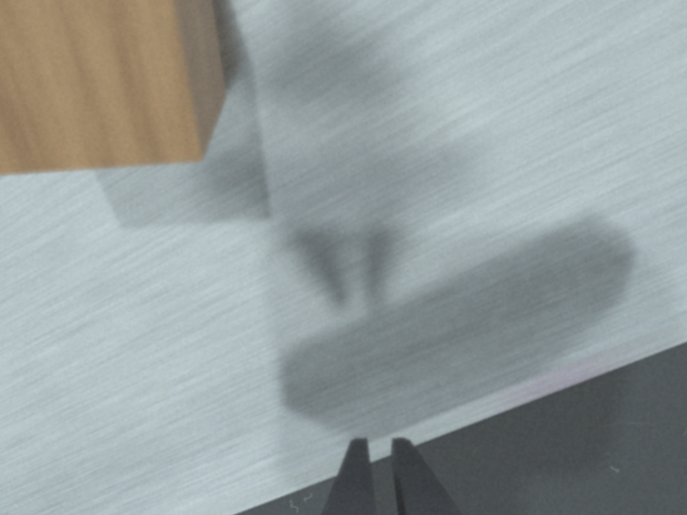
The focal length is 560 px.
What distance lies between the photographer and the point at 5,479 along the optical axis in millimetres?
128

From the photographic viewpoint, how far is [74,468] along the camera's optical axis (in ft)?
0.419

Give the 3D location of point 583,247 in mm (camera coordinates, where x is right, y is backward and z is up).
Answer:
(43, -104, 2)

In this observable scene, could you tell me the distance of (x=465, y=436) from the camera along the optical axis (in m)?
0.134

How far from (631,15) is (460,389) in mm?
64

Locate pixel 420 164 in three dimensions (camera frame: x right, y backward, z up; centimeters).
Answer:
(1.3, -9.3, 1.5)

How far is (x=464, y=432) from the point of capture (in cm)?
13.3

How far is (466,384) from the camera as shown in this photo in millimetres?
101

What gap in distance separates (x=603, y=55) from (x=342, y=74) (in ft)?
0.127

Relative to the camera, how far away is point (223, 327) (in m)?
0.108

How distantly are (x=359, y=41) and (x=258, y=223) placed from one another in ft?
0.111

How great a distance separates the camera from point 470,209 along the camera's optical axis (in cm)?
9.8

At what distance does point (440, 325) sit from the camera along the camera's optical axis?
111mm
